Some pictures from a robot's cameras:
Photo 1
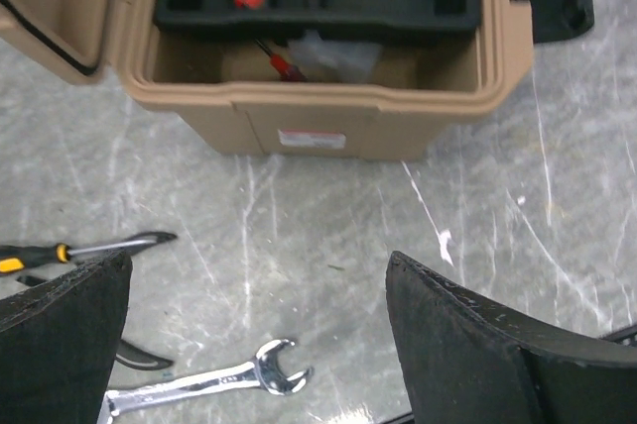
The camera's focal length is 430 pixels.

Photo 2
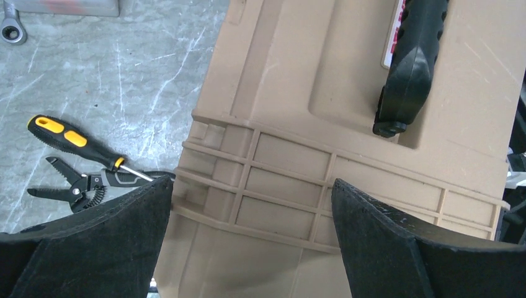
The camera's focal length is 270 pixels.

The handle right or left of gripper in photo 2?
Right.

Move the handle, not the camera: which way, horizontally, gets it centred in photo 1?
Right.

